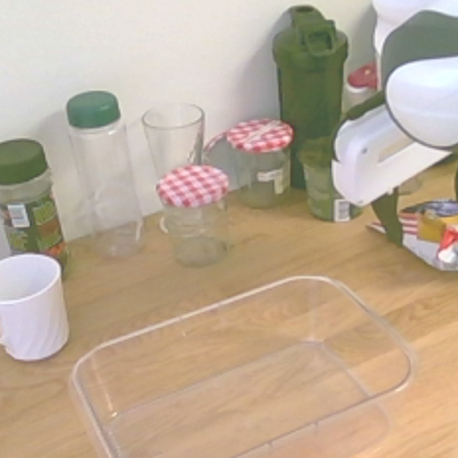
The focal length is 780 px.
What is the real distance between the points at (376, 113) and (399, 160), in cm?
5.4
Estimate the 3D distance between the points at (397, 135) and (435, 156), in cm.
6.3
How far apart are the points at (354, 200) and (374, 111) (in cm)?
8.1
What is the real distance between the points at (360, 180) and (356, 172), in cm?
1.1
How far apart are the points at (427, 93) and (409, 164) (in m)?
0.21
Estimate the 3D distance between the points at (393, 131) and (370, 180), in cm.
4.8
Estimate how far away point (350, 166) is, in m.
0.66
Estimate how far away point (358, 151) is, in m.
0.65
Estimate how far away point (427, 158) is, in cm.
70.4
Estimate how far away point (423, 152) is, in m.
0.70
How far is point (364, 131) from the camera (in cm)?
65.1
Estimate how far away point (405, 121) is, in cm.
51.7
